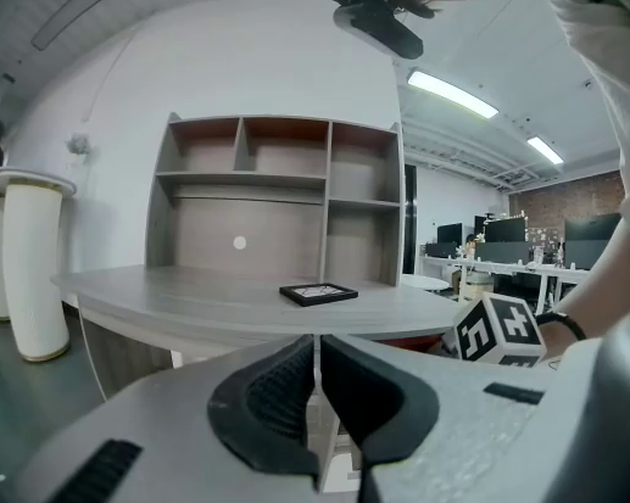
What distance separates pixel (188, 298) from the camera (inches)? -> Around 12.6 inches.
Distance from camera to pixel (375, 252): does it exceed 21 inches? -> Yes.
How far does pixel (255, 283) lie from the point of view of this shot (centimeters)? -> Around 51.7 centimeters.
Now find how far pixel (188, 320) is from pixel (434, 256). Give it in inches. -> Around 145.1 inches.
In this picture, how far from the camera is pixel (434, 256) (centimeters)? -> Around 304.5 centimeters.
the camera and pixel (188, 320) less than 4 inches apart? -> No.
